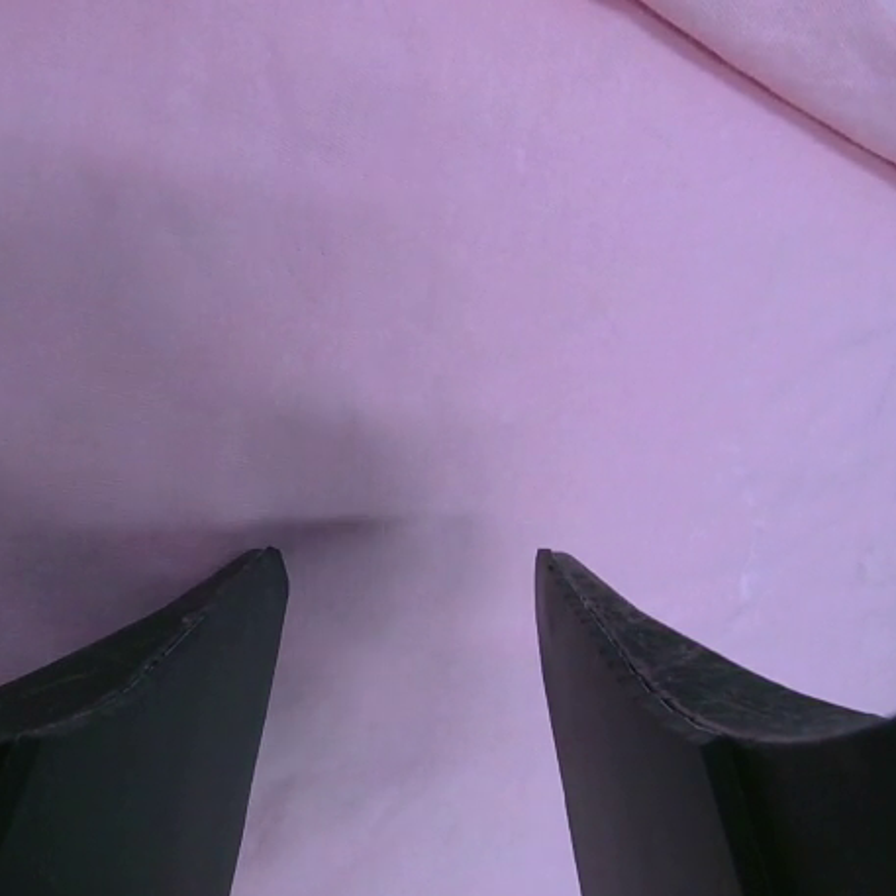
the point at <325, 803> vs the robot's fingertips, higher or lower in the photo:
lower
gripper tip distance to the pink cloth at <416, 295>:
0.054 metres
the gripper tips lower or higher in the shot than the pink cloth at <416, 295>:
lower
